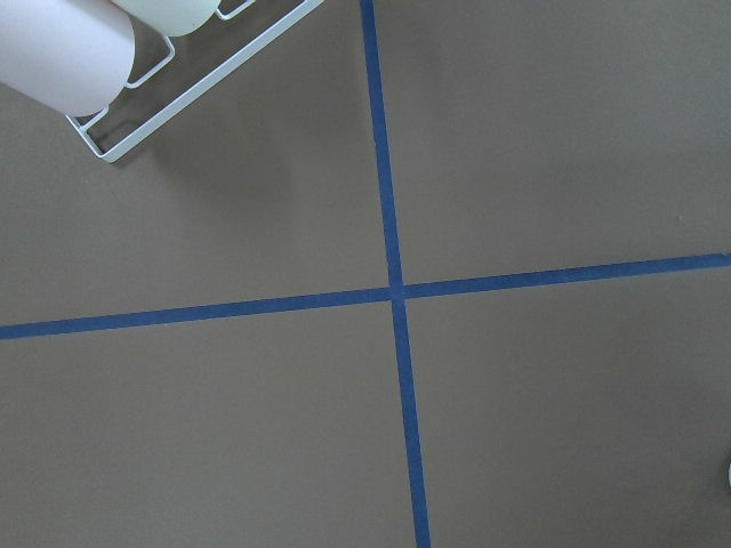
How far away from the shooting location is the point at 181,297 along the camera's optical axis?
0.390 m

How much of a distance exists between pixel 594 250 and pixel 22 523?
0.458 m

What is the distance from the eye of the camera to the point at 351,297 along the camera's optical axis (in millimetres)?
384

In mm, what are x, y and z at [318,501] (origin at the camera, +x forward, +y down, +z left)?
(375, 159, 34)

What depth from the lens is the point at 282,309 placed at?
15.19 inches

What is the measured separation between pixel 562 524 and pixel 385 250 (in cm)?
22.7

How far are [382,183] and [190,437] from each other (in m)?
0.231

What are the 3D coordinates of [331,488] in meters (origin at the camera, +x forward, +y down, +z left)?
(0.375, 0.149, 0.024)

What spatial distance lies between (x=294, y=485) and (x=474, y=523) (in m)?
0.129

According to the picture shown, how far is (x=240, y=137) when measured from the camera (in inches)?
15.60

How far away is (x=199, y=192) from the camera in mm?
395

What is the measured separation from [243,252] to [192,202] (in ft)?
0.178

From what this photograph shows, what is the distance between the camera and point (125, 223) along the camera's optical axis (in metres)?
0.395

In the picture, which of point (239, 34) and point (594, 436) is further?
point (239, 34)

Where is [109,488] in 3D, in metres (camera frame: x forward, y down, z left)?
(0.382, 0.152, 0.185)

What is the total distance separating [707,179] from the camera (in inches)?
14.95

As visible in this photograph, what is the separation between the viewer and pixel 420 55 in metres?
0.396

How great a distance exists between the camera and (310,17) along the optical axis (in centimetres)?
40.1

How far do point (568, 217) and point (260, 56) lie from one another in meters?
0.257

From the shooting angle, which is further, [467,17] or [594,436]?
[467,17]
